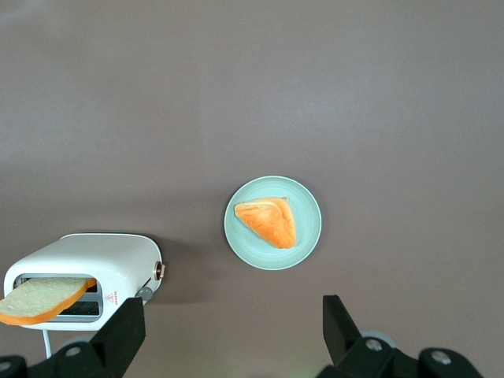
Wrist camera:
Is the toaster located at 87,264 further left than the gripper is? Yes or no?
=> yes
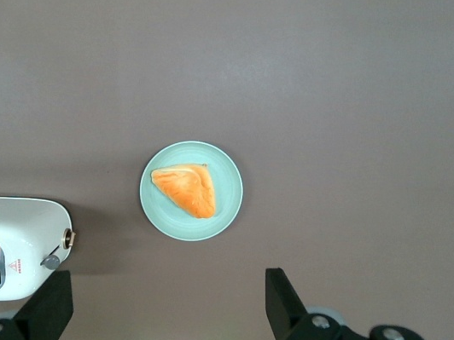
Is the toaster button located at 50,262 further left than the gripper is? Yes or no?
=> yes
